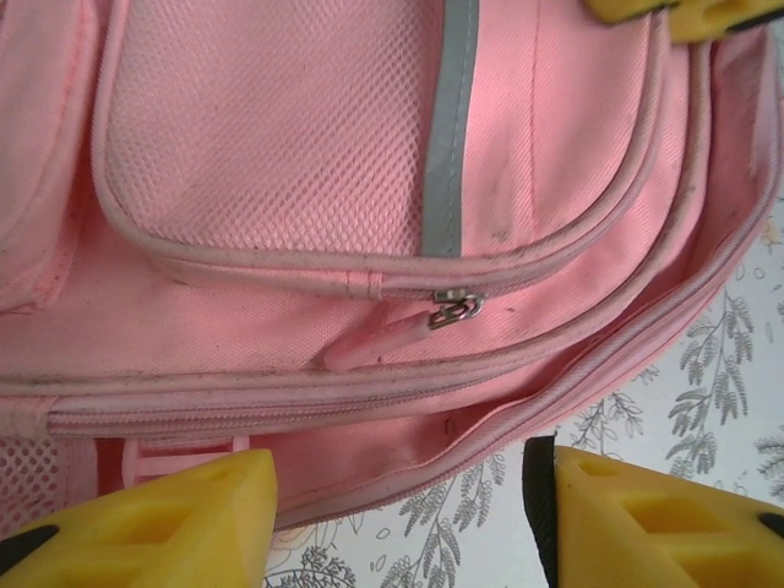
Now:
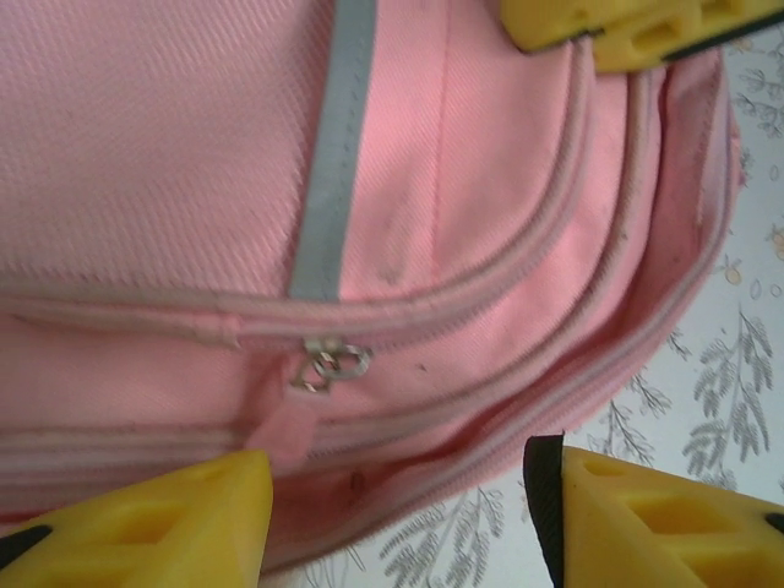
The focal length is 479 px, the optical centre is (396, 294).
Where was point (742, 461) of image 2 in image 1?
[722, 423]
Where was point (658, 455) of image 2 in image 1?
[646, 416]
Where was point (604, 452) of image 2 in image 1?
[597, 413]
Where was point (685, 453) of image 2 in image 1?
[670, 416]
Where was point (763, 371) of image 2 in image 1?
[744, 345]
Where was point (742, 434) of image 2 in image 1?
[723, 400]
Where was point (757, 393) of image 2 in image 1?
[738, 365]
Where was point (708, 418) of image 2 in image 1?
[692, 386]
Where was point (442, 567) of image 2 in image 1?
[451, 509]
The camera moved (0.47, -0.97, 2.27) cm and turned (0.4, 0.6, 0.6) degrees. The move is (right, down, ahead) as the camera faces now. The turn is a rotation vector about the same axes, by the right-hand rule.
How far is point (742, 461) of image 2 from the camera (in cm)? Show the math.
Same point in image 1: (722, 423)
Lens distortion: small
Corrected for the turn = (722, 423) rotated by (-0.4, -0.6, -0.6) degrees = (717, 422)
Disparity in y = 422 − 461 = -39 px
Pixels from centre = 422 − 294 = 128 px
Depth = (focal length × move down − pixels from centre × move ahead) / disparity = (479 × (-0.97) − 128 × 2.27) / (-39) = (-464.63 − 290.56) / (-39) = -755.19 / (-39) = 19.4 cm
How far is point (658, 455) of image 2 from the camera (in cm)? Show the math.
Same point in image 1: (646, 416)
Lens distortion: small
Corrected for the turn = (646, 416) rotated by (-0.4, -0.6, -0.6) degrees = (641, 416)
Disparity in y = 416 − 455 = -39 px
Pixels from centre = 416 − 294 = 122 px
Depth = (focal length × move down − pixels from centre × move ahead) / disparity = (479 × (-0.97) − 122 × 2.27) / (-39) = (-464.63 − 276.94) / (-39) = -741.57 / (-39) = 19.0 cm
